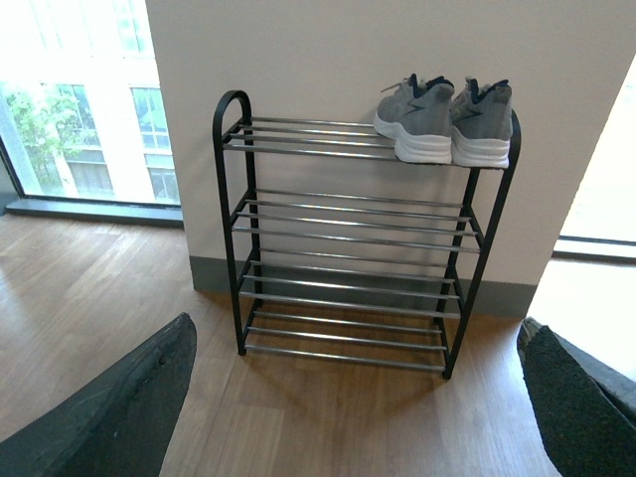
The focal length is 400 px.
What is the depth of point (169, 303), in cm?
108.1
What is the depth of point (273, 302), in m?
1.041
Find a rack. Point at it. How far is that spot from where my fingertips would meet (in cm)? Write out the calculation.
Where the fingertips would meet: pixel (352, 328), depth: about 10.2 cm
Rack: pixel (356, 310), depth: about 101.7 cm
Ahead = object depth - fingertip depth = 101.7 - 10.2 = 91.5 cm
Right of the fingertips: about 9.0 cm
Down from the fingertips: about 14.8 cm
Total distance = sqrt(ahead^2 + right^2 + down^2) = sqrt(91.5^2 + 9.0^2 + 14.8^2) = 93.1 cm
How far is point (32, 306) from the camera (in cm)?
106.9
